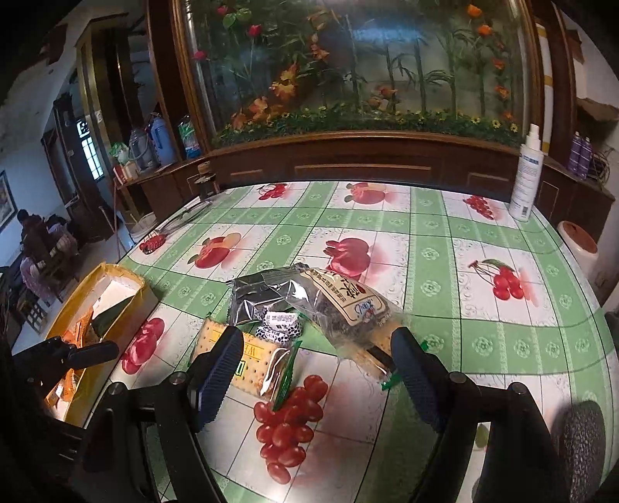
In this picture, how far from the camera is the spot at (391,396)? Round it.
about 6 inches
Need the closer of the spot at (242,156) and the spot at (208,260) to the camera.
the spot at (208,260)
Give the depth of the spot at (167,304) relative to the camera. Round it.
about 11 inches
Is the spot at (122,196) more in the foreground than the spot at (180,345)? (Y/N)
N
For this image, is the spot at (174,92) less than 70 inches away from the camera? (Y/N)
Y
